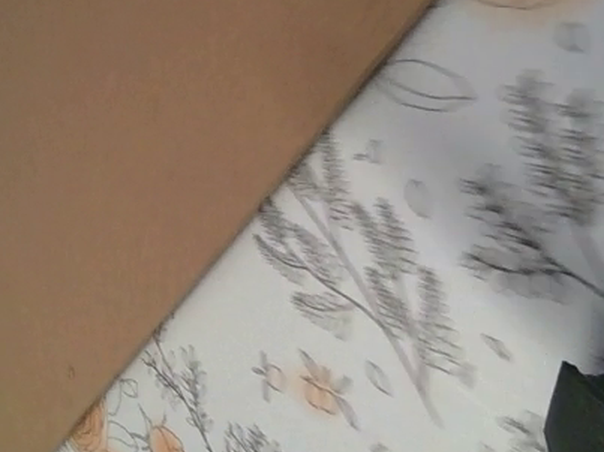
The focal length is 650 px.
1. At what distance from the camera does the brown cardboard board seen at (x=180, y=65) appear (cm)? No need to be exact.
16 cm
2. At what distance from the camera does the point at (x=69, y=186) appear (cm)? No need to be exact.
22 cm
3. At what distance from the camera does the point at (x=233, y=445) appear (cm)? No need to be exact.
17 cm
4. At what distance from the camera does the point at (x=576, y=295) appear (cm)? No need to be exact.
10 cm
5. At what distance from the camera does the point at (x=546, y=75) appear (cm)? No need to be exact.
10 cm
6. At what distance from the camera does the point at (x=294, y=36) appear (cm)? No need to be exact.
14 cm
